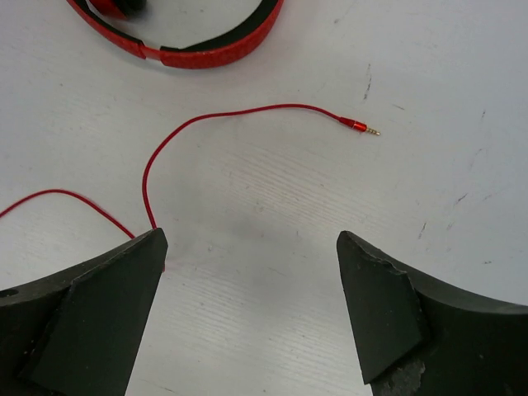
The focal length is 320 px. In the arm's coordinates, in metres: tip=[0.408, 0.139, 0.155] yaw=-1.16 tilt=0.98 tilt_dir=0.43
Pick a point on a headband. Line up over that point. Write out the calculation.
Headband: at (219, 51)
Spot straight below the gripper: (260, 235)
Offset right in the image ≈ -0.033 m
Offset up in the image ≈ 0.149 m
Image right, in the arm's axes = (cos(yaw), sin(yaw)) = (cos(-1.16), sin(-1.16)) = (0.399, -0.917)
Image up, in the arm's axes = (-sin(yaw), cos(yaw)) = (0.917, 0.399)
Move = offset right · image right + offset up · image up = -0.033 · (0.399, -0.917) + 0.149 · (0.917, 0.399) = (0.123, 0.090) m
Goal = tip + move = (0.408, 0.139) + (0.123, 0.090) = (0.531, 0.229) m
Distance to move = √(0.123² + 0.090²) = 0.152 m
Lined up already (within 0.02 m)? 0.152 ≥ 0.02, so no
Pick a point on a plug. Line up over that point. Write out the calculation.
Plug: at (360, 126)
Spot straight below the gripper: (260, 235)
Offset right in the image ≈ 0.088 m
Offset up in the image ≈ 0.097 m
Image right, in the arm's axes = (cos(yaw), sin(yaw)) = (cos(-1.16), sin(-1.16)) = (0.399, -0.917)
Image up, in the arm's axes = (-sin(yaw), cos(yaw)) = (0.917, 0.399)
Move = offset right · image right + offset up · image up = 0.088 · (0.399, -0.917) + 0.097 · (0.917, 0.399) = (0.124, -0.042) m
Goal = tip + move = (0.408, 0.139) + (0.124, -0.042) = (0.532, 0.097) m
Distance to move = √(0.124² + (-0.042)²) = 0.131 m
Lined up already (within 0.02 m)? 0.131 ≥ 0.02, so no
